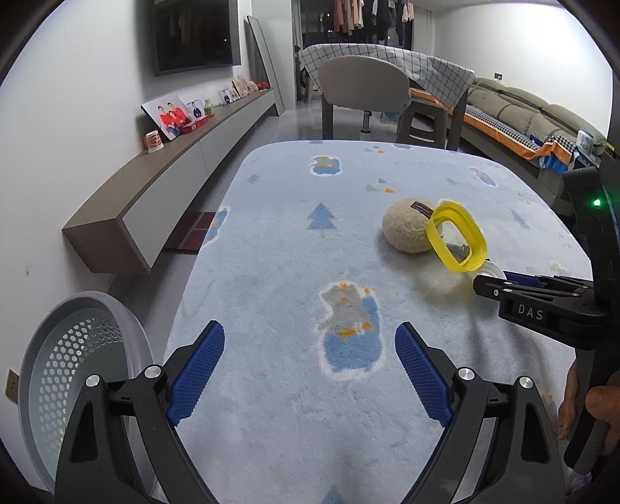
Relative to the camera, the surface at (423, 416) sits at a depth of 128 mm.
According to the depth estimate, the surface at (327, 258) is 239 mm from the camera.
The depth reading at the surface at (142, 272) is 556 mm.
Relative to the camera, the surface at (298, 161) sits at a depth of 404 mm.
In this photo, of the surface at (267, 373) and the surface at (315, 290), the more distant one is the surface at (315, 290).
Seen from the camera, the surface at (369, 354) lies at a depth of 168 mm.
